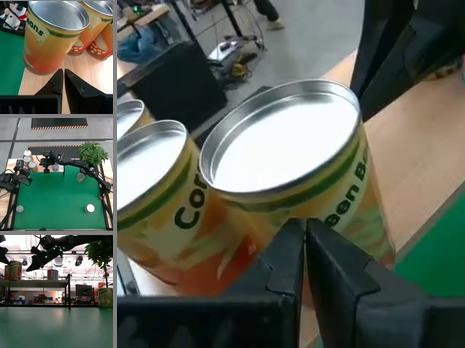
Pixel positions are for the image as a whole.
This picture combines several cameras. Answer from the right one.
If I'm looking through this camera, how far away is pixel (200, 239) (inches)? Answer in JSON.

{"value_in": 6.1}

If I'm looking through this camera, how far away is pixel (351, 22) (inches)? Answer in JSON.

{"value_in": 118.9}

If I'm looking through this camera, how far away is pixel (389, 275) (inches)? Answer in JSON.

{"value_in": 2.6}

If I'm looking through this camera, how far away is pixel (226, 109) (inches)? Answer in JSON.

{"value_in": 103.4}

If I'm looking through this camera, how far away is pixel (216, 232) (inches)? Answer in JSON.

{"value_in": 6.3}

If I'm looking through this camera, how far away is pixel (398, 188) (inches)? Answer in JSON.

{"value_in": 8.3}

